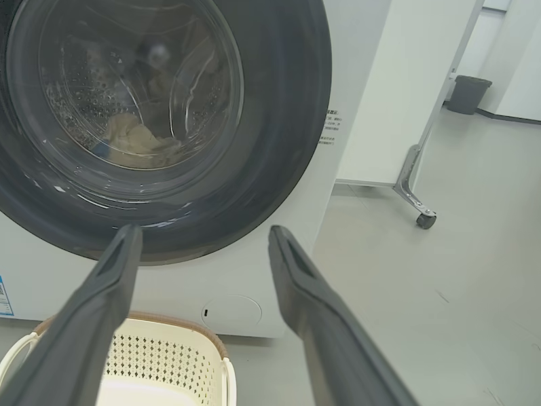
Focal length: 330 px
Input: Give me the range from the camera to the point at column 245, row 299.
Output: Estimated at 60.2 cm.
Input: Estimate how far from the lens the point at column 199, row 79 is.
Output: About 42.7 cm from the camera.
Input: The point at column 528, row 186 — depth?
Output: It's roughly 184.7 cm from the lens.
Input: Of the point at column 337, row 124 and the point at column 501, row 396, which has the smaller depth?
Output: The point at column 337, row 124 is closer.
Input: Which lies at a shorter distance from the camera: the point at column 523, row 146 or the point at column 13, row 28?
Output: The point at column 13, row 28, by the look of it.
